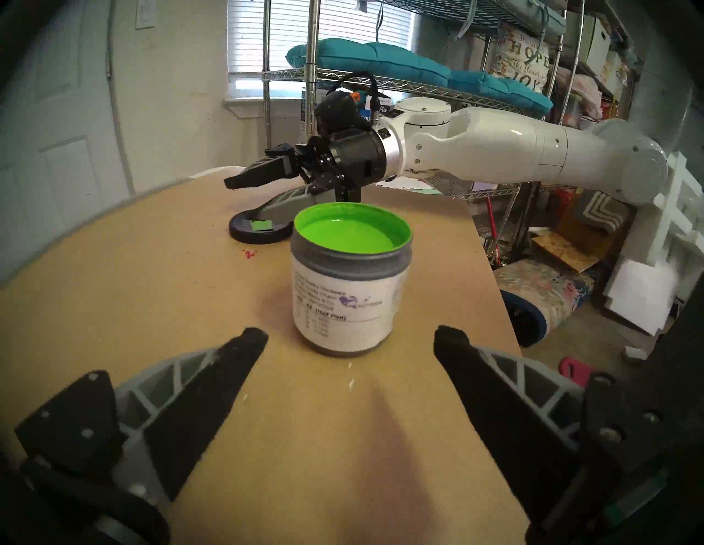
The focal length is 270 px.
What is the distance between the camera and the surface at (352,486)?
Maybe 10.9 cm.

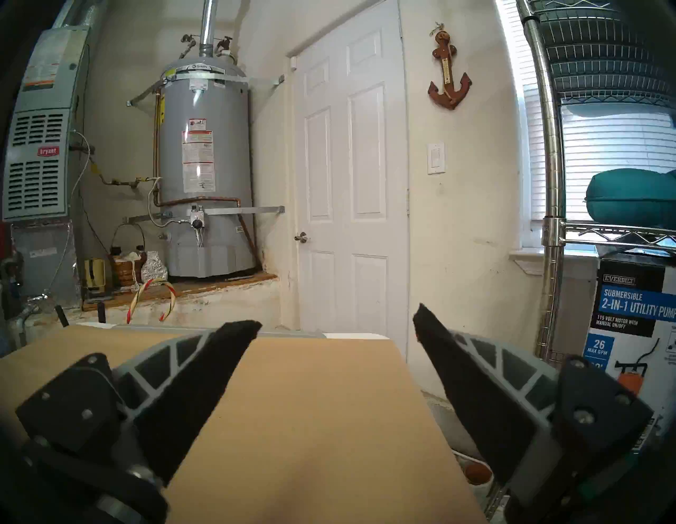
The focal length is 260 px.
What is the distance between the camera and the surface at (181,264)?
Maybe 152.9 cm.

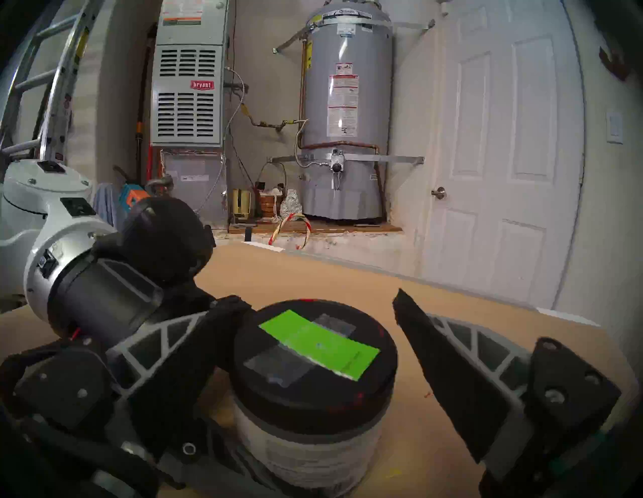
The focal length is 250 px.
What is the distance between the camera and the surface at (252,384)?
Maybe 8.0 cm.

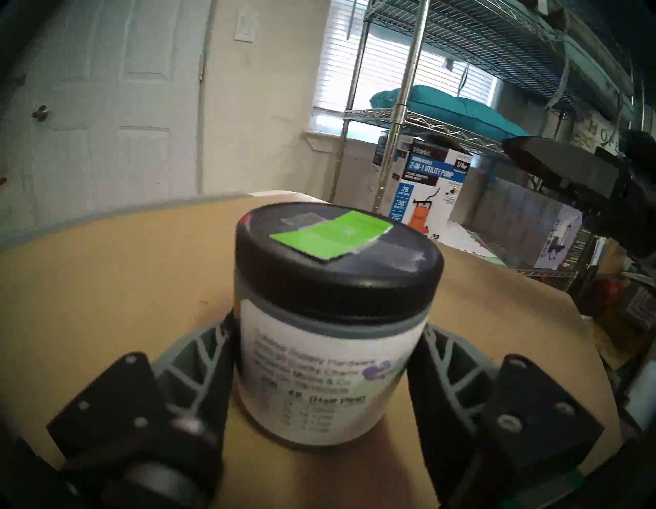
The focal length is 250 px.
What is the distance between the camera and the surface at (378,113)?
Maybe 63.4 cm.

